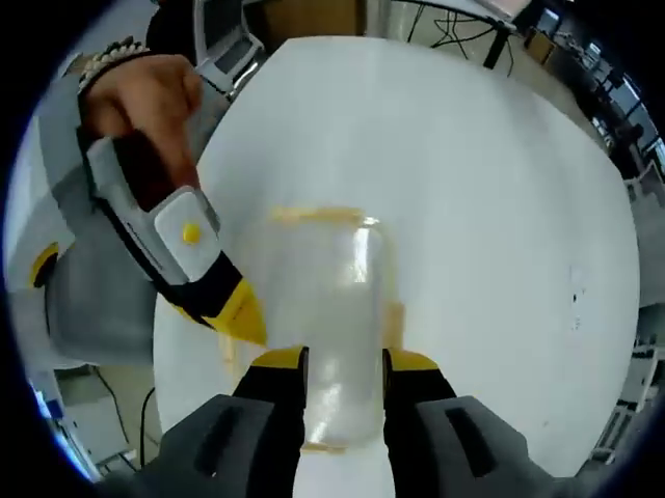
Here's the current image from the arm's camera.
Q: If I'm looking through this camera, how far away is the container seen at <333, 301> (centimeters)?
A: Looks like 20 centimeters.
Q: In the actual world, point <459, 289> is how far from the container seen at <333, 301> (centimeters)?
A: That's roughly 13 centimeters.
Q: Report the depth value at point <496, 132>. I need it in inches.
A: Depth: 9 inches.
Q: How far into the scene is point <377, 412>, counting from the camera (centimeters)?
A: 18 centimeters or so.
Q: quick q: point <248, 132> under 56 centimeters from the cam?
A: Yes
